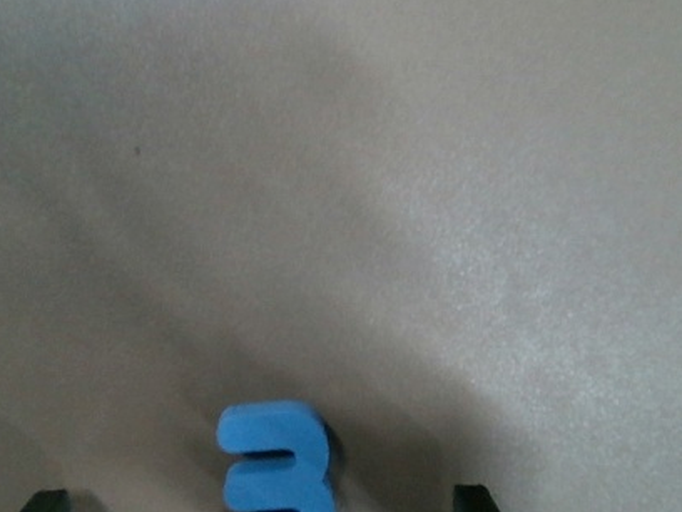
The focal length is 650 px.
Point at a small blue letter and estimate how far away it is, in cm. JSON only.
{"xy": [278, 489], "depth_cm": 14.3}
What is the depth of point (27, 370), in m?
0.148
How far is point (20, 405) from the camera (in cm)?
14.9
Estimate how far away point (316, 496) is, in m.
0.143
